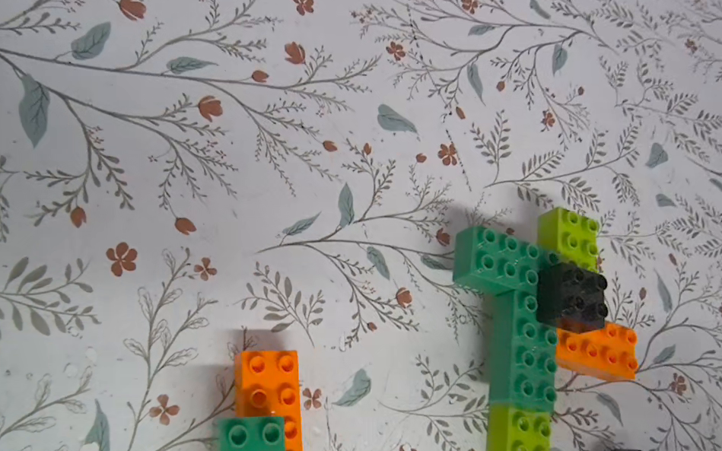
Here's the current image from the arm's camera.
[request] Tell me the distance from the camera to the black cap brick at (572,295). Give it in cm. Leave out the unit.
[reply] 32.1
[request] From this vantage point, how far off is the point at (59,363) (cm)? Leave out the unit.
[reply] 23.5
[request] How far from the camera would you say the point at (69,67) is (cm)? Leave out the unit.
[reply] 28.5
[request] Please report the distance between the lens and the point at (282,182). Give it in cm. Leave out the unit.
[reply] 32.0
